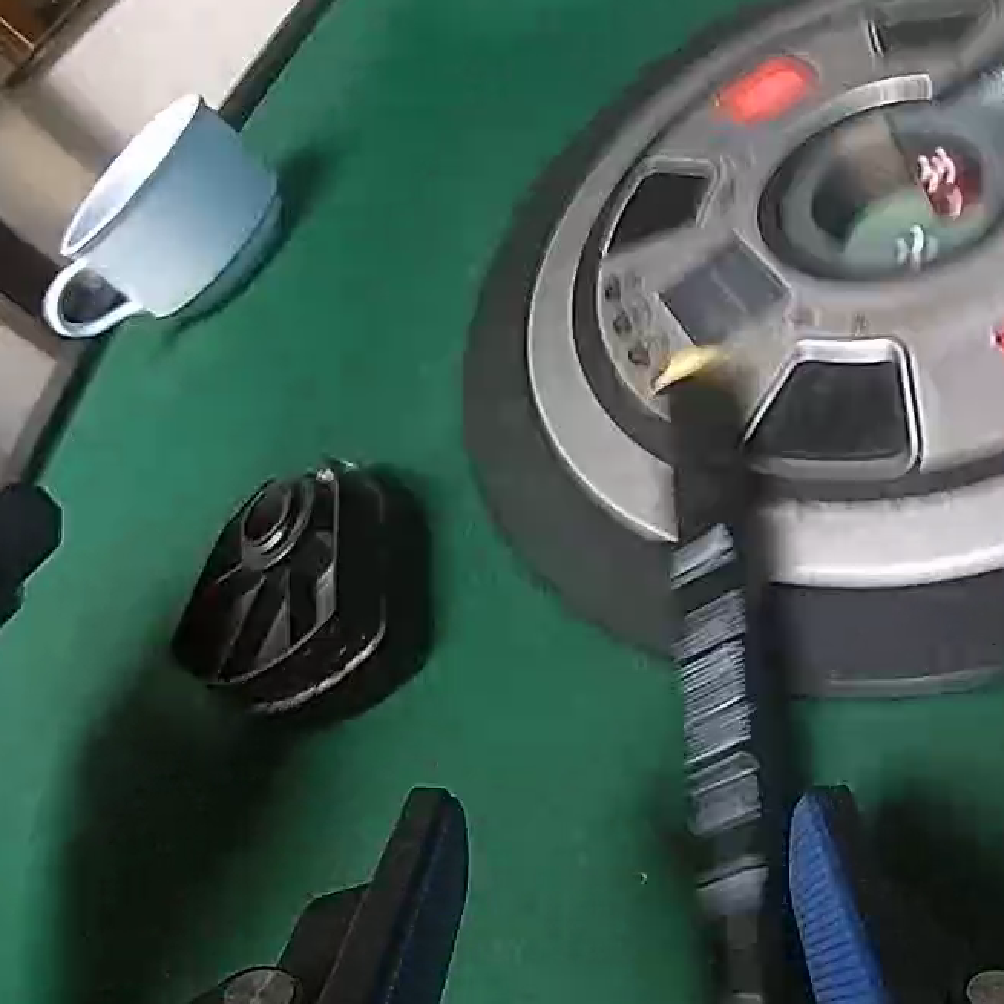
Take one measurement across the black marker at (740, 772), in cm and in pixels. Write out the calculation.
Actual size ≈ 1.6 cm
Endpoints: (686, 776), (789, 770)
Apparent size = √((789 − 686)² + (776 − 770)²) = 103 px
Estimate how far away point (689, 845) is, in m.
0.155
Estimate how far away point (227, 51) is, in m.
1.361
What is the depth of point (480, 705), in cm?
19.2
